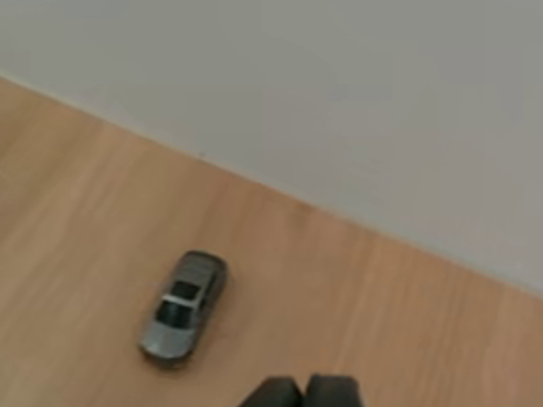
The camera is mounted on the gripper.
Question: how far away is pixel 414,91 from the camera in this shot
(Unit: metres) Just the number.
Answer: 0.394

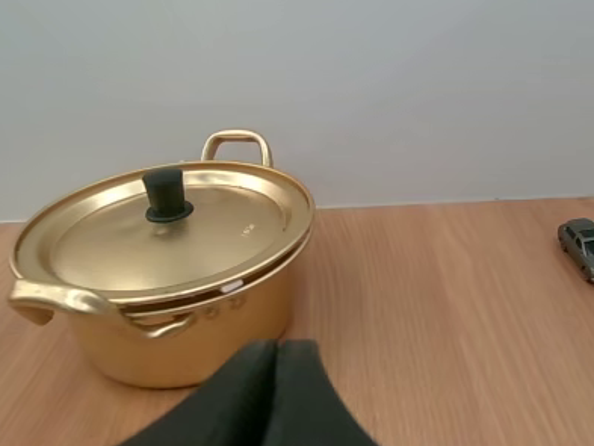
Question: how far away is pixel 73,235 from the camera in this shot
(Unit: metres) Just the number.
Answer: 0.355

